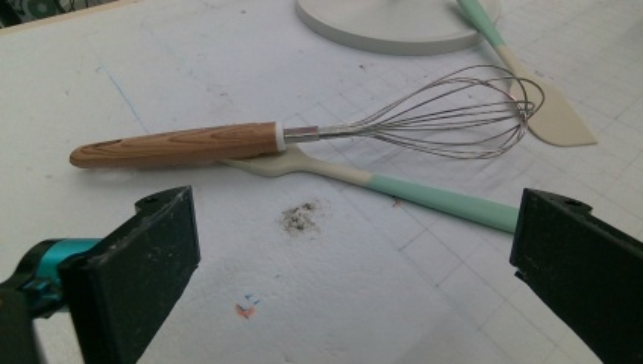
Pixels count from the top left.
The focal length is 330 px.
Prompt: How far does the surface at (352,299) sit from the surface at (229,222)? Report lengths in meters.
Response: Approximately 0.075 meters

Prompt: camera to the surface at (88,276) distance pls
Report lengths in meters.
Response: Approximately 0.054 meters

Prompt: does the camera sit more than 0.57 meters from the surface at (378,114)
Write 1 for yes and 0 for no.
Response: 0

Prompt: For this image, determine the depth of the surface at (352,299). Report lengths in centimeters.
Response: Approximately 14.9 centimeters

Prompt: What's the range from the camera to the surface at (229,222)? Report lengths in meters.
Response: Approximately 0.175 meters

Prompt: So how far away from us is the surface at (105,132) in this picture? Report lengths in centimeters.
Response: Approximately 22.0 centimeters

